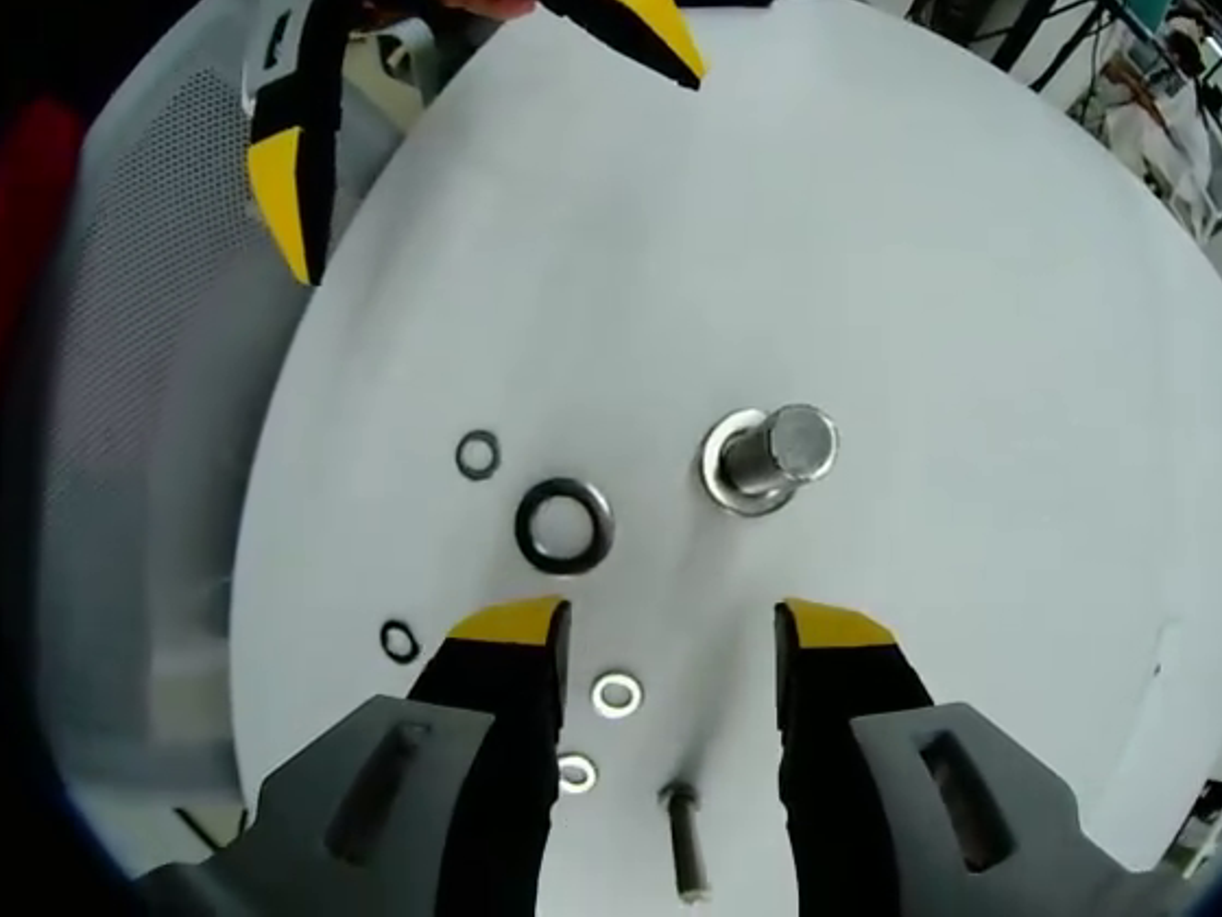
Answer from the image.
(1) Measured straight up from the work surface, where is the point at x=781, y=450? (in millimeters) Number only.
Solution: 66
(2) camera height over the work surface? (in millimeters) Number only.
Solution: 166
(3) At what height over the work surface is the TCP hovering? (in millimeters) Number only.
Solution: 30
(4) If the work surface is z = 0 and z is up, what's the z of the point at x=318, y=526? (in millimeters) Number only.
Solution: 0
